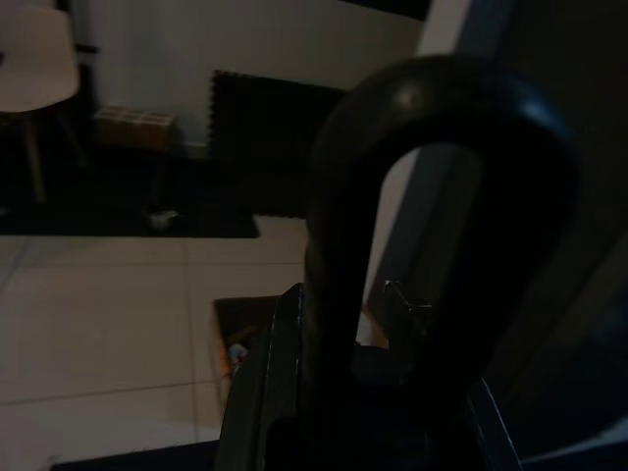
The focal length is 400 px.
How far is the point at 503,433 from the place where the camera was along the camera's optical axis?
67 millimetres

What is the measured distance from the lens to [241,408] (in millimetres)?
66

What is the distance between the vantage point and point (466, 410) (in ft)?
0.22

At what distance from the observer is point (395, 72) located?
0.167 ft

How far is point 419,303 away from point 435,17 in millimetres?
1038

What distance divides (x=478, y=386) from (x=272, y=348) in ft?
0.12

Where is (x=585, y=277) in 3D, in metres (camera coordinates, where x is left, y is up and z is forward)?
(-0.531, -0.084, 0.788)

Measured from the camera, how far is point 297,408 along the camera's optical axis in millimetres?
66

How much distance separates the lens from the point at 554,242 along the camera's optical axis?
55mm

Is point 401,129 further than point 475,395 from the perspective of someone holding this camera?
No

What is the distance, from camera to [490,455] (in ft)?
0.21

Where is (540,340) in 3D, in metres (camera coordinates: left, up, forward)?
(-0.474, -0.225, 0.846)

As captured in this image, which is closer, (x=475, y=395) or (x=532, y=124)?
(x=532, y=124)

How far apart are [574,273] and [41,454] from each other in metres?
1.14

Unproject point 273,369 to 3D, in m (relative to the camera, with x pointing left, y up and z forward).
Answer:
(0.007, -0.024, 0.070)

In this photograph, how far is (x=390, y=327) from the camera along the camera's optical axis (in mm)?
97

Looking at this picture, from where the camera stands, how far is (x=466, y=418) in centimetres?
6.7
